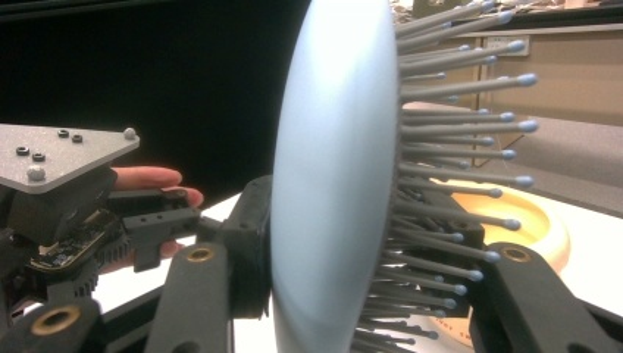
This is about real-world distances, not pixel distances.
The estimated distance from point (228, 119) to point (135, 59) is 37.5 cm.
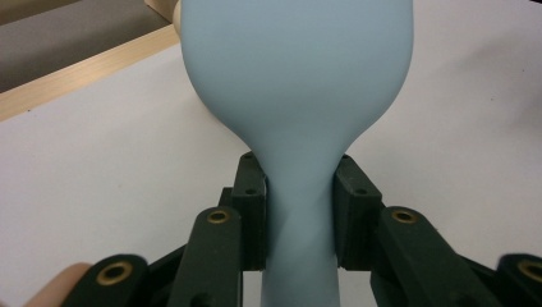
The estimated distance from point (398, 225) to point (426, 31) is 38.7 cm.
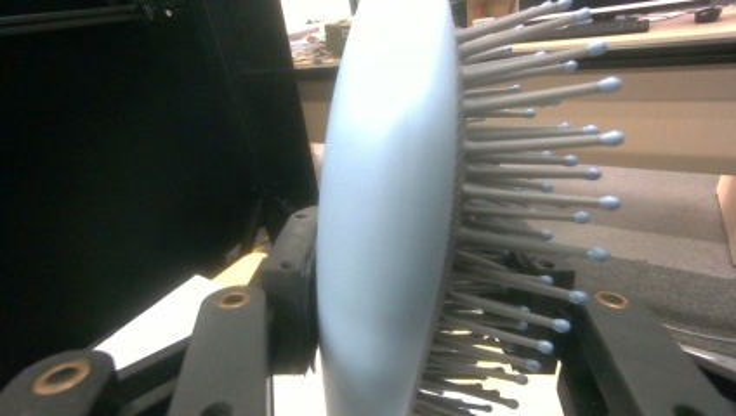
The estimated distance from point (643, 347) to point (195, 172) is 140.2 cm.
